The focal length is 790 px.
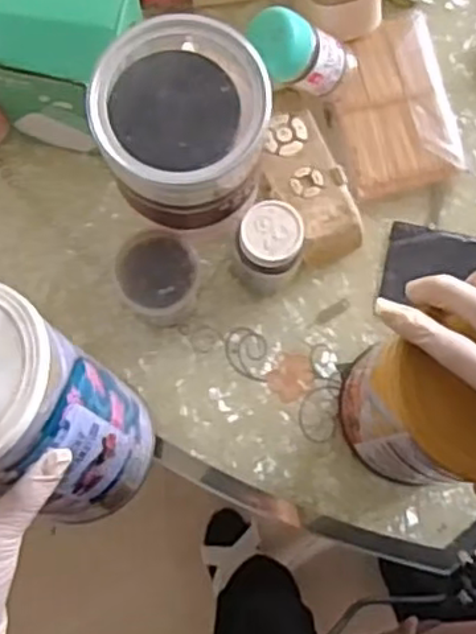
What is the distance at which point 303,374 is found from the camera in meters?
0.57

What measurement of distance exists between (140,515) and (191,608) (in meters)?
0.16

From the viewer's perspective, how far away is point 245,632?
1.12 metres

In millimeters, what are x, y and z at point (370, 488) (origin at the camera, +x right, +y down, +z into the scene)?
(92, 118, 559)

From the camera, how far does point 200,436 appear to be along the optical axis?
0.56m

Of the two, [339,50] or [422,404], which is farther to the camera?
[339,50]

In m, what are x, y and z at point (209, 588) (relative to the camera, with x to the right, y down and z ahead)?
(-0.046, 0.421, 1.252)

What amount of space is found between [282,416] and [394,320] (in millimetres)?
185

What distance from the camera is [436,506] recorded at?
0.56 m

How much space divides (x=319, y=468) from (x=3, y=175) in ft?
1.04

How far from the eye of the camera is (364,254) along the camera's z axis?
0.58m

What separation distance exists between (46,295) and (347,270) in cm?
21.9

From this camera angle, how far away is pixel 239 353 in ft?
1.89

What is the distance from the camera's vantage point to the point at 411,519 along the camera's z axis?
554 millimetres

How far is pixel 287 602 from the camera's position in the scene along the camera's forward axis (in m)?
1.15

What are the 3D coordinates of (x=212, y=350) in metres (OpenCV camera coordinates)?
(-0.019, 0.024, 0.573)

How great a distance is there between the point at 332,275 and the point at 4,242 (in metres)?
0.24

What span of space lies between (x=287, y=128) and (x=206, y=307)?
0.14 metres

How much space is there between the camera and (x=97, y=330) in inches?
22.60
